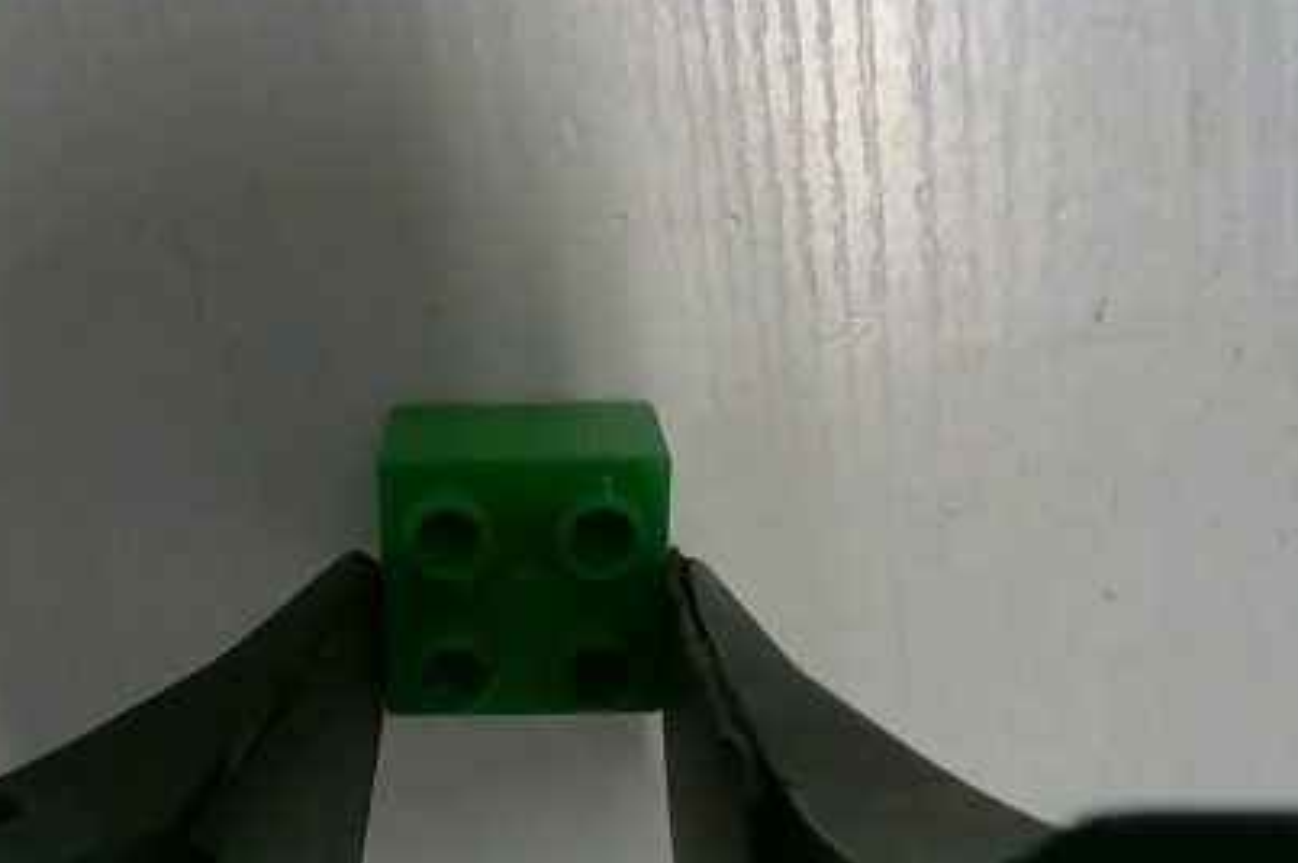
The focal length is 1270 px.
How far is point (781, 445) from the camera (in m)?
0.157
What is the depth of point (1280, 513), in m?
0.163
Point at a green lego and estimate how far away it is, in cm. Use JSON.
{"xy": [523, 520], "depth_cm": 13.7}
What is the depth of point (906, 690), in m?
0.170
